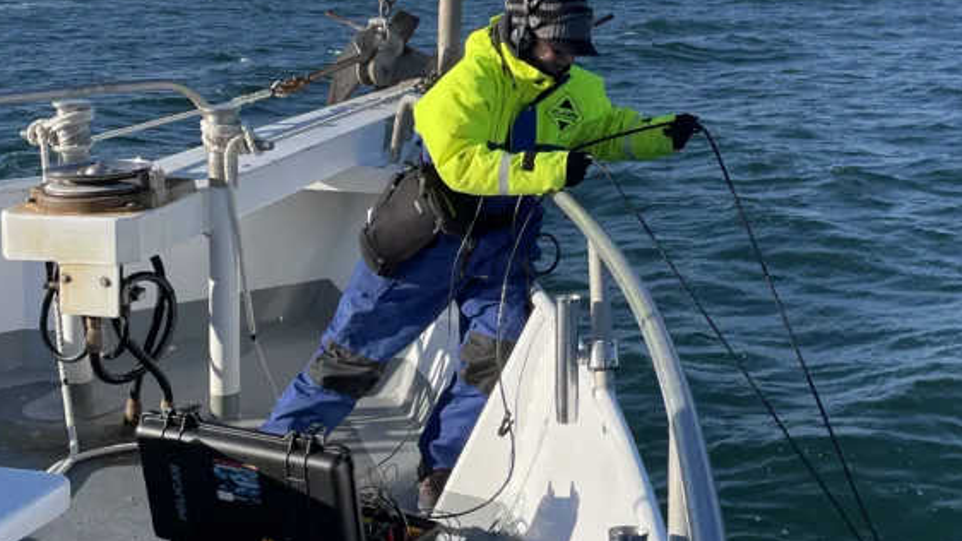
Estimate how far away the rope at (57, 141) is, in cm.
418.0
